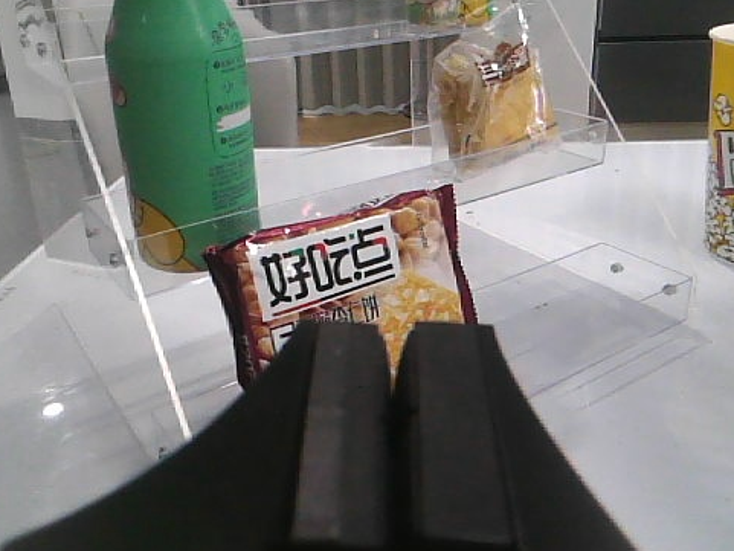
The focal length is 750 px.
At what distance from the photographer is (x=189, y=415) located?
452 millimetres

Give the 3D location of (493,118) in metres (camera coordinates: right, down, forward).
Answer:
(0.083, -0.102, 0.479)

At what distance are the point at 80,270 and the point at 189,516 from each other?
23.99 inches

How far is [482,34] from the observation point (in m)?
0.51

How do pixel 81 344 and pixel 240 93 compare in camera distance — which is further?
pixel 81 344

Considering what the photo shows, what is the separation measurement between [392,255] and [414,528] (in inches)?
12.44

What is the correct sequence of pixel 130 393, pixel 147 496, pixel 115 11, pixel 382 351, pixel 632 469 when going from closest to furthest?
1. pixel 147 496
2. pixel 382 351
3. pixel 115 11
4. pixel 632 469
5. pixel 130 393

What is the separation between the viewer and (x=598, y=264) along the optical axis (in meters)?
0.60

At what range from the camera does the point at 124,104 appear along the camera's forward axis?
1.171ft

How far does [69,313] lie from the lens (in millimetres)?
573

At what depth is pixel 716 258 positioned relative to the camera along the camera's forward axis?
60.2 cm

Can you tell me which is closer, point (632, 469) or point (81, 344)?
point (632, 469)

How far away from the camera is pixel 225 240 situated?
14.90 inches

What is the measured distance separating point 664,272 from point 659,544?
0.28 meters

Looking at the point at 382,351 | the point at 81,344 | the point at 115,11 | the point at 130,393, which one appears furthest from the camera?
the point at 81,344

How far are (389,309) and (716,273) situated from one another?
323 millimetres

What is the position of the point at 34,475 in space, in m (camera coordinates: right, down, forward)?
(-0.172, 0.103, 0.411)

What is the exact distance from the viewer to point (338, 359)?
10.5 centimetres

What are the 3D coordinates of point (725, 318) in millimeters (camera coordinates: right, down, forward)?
(250, 30, 520)

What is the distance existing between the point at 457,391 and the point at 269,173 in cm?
78.5

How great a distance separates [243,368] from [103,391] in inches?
6.22

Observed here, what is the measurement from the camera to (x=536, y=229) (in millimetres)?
678

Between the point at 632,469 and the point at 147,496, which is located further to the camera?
the point at 632,469
